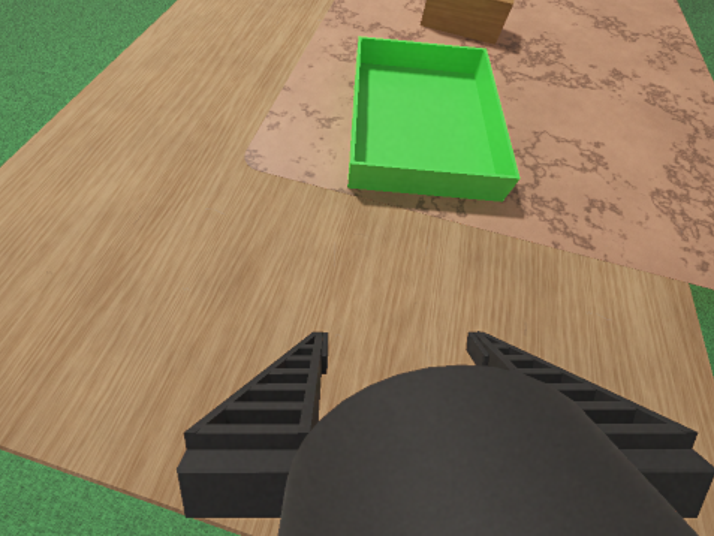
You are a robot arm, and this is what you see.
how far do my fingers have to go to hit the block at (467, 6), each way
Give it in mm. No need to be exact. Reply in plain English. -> In gripper coordinates, the offset from the fingertips to the block at (467, 6) is 110 millimetres to the right, 220 millimetres up and 289 millimetres forward.
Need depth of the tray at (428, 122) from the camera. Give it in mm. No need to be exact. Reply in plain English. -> From the viewpoint of this photo, the tray at (428, 122) is 301 millimetres away.
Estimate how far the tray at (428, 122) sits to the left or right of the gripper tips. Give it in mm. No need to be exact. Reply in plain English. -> Seen from the wrist camera, the tray at (428, 122) is offset from the fingertips by 56 millimetres to the right.
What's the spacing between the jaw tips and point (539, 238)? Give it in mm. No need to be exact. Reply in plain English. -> Right now, point (539, 238) is 173 millimetres from the gripper tips.
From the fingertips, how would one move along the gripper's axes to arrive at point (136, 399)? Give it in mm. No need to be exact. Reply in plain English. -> Relative to the jaws and in their own frame, point (136, 399) is 134 millimetres to the left, 54 millimetres down and 30 millimetres forward.
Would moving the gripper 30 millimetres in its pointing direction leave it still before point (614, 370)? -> Yes
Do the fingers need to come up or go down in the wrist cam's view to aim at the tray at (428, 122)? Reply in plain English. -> In the gripper's camera frame, the direction toward the tray at (428, 122) is up.
